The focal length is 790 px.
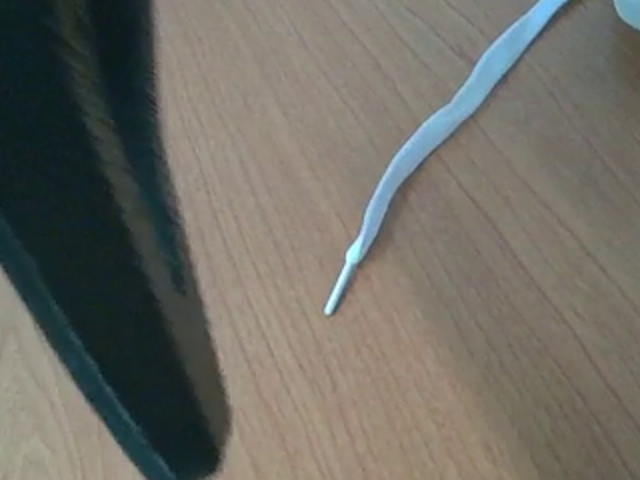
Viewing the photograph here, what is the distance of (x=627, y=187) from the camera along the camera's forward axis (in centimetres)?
24.8

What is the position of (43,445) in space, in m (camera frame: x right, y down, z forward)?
(-0.087, 0.064, 0.237)

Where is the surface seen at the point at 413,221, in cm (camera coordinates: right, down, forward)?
(3.0, -0.6, 26.1)

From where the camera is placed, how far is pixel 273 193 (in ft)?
0.941

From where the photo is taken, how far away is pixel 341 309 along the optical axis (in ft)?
0.802

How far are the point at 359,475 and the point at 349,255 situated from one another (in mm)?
74

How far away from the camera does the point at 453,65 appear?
309 mm

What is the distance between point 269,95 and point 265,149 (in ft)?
0.108

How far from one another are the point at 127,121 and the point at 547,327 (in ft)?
0.572

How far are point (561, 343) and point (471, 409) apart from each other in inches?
1.24

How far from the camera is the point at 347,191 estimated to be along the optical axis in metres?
0.278

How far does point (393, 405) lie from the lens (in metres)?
0.217

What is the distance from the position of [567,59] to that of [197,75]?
15.5 centimetres

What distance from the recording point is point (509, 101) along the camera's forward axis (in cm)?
28.8

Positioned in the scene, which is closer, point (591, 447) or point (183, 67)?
point (591, 447)

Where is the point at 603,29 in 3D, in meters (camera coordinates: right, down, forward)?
(0.104, -0.077, 0.300)

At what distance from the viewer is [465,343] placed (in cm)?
22.5

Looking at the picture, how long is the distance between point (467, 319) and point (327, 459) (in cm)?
5.8

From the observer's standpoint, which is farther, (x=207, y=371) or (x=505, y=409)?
(x=505, y=409)

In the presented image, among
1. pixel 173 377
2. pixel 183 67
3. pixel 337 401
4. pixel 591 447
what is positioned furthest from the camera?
pixel 183 67

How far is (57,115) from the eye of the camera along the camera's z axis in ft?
0.174

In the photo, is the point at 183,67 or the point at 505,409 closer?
the point at 505,409

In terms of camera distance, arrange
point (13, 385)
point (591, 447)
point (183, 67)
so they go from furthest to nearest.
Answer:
point (183, 67)
point (13, 385)
point (591, 447)
